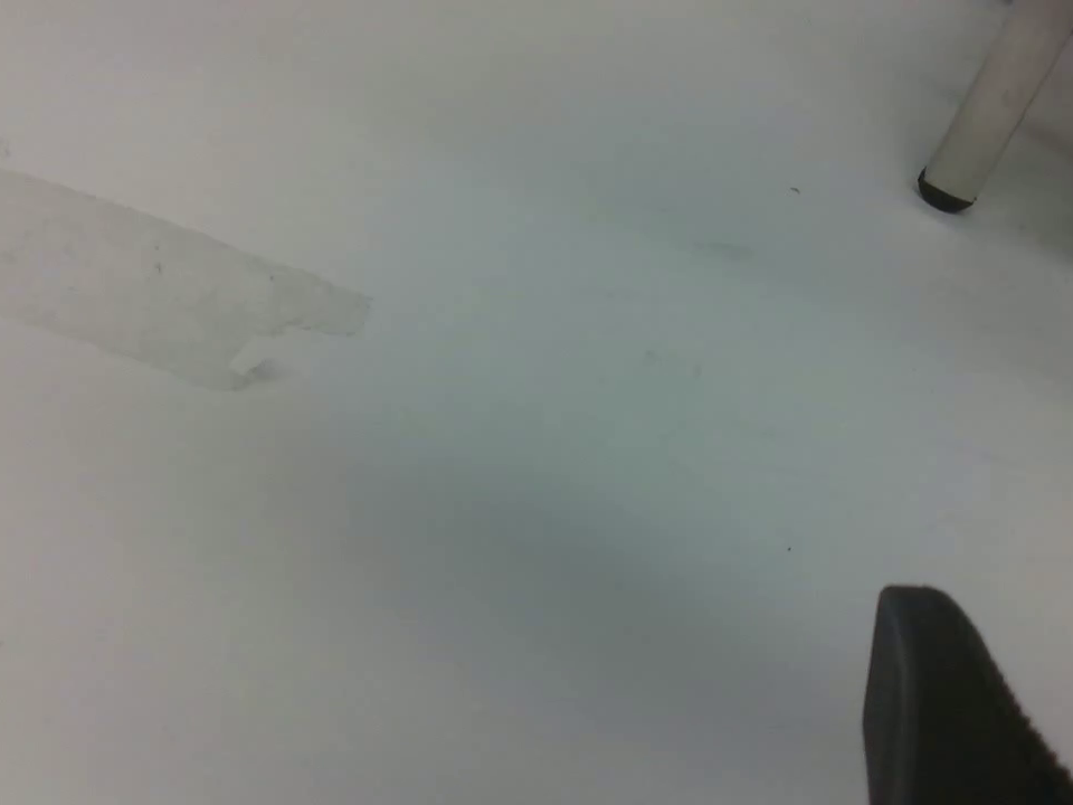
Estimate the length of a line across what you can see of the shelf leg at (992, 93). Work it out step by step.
True span ≈ 2.2 cm
Opposite edges: (971, 83), (1027, 112)
Span in the image = √((1027 − 971)² + (112 − 83)²) = 63 px
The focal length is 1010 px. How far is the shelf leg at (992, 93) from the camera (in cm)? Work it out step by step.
Depth = focal length × true span ÷ span in the image = 1010 × 2.2 ÷ 63 = 35.3 cm
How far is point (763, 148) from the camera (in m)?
0.387
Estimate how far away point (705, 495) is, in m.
0.267
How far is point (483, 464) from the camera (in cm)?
25.4
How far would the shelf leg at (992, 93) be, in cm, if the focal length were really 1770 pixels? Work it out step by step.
Depth = focal length × true span ÷ span in the image = 1770 × 2.2 ÷ 63 = 61.8 cm
